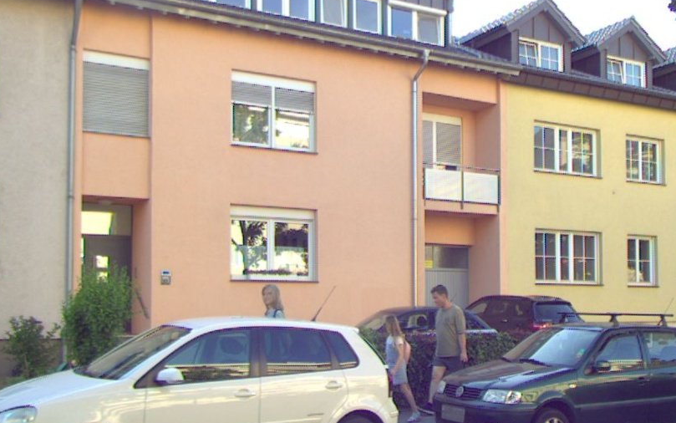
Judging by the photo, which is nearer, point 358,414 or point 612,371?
point 358,414

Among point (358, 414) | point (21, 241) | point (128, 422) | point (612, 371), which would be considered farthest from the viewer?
point (21, 241)

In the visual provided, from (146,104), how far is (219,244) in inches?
131

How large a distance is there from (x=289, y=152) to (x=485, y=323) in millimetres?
7009

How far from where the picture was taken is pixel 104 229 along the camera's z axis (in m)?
19.4

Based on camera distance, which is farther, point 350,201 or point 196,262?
point 350,201

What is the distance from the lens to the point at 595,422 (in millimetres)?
8845

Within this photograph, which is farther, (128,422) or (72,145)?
(72,145)

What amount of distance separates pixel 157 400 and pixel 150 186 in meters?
12.0

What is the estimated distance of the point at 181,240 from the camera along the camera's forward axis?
60.5ft

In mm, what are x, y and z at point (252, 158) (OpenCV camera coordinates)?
(-1961, -1162, 19437)

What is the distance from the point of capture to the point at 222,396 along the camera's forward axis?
7.00m

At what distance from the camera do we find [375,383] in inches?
307

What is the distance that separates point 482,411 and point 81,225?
13.1 meters

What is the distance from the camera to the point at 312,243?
20.0 meters

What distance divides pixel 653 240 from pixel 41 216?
59.0 ft

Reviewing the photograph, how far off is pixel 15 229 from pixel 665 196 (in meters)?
19.1

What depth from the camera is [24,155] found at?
679 inches

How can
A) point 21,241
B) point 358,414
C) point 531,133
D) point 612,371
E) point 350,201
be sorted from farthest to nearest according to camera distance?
1. point 531,133
2. point 350,201
3. point 21,241
4. point 612,371
5. point 358,414

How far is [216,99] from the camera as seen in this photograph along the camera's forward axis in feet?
62.9

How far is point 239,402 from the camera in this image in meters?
7.09

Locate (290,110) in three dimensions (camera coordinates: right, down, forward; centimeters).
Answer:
(-114, -234, 2049)

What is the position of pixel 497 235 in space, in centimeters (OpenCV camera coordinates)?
(441, 64, 2257)
